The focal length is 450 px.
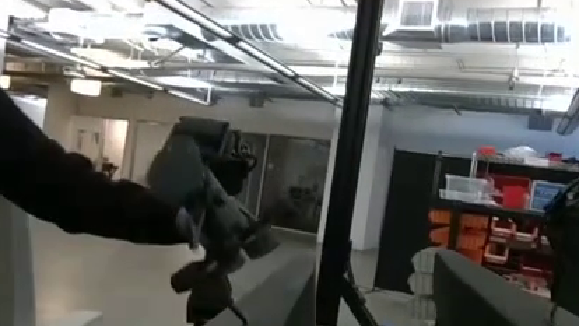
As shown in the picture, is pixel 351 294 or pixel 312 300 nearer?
pixel 312 300

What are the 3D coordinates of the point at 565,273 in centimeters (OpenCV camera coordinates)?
(41.6, 16.6, 63.2)

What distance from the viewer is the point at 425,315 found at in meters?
2.684

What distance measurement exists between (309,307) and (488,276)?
0.036 m

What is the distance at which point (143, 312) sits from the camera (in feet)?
11.313

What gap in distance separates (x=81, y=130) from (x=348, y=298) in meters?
5.783

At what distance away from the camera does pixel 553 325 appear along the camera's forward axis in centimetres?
6.1

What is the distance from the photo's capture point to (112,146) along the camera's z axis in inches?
228.62

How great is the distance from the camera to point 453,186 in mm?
2743

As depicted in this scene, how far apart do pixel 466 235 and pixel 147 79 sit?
4542 millimetres

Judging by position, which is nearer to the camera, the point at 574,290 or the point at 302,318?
the point at 302,318

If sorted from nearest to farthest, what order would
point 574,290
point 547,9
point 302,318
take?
point 302,318, point 574,290, point 547,9

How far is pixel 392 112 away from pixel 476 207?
3.133m

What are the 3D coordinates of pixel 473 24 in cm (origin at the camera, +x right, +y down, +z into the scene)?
(150.5, -112.8, 362.3)

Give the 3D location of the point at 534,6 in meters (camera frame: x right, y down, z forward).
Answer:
(1.983, -1.264, 3.538)

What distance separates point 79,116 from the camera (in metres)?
5.871

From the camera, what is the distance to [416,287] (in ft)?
9.053

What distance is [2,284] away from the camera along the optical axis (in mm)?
1265

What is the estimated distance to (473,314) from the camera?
75 mm

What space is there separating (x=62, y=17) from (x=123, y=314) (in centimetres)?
358.5

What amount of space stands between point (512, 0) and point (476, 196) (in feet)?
6.172

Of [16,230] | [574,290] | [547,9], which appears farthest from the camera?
[547,9]
